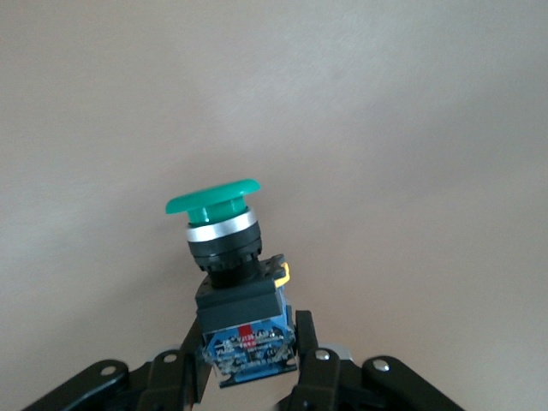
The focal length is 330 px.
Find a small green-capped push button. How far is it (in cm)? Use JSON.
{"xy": [210, 205], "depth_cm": 12.4}
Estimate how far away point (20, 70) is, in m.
0.27
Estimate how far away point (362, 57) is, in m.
0.27
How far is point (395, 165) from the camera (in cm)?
29.5
